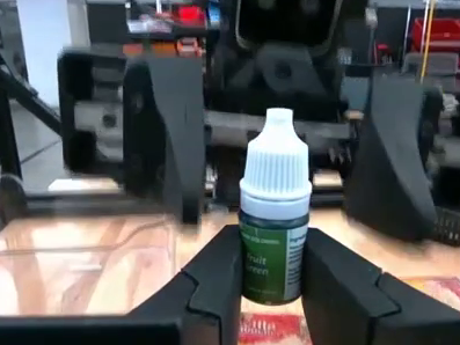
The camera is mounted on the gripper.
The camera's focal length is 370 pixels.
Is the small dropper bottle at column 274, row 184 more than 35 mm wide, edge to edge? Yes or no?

no

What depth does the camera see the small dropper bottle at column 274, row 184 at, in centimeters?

9.1

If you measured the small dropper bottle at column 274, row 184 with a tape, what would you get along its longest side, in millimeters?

51

